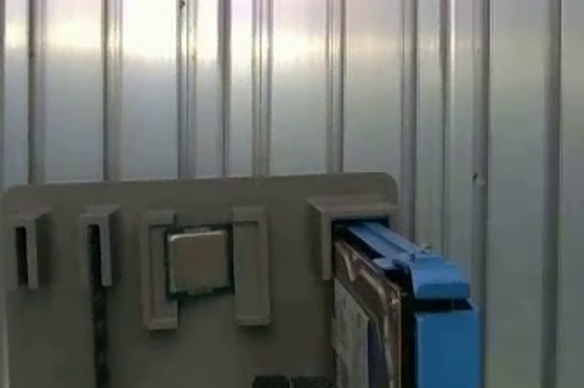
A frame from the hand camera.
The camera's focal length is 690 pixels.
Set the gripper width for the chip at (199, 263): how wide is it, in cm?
3.2 centimetres
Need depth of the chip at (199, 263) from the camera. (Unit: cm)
35.3 centimetres
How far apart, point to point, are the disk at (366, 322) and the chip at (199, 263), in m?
0.116 metres
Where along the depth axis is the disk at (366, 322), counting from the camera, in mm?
260 millimetres
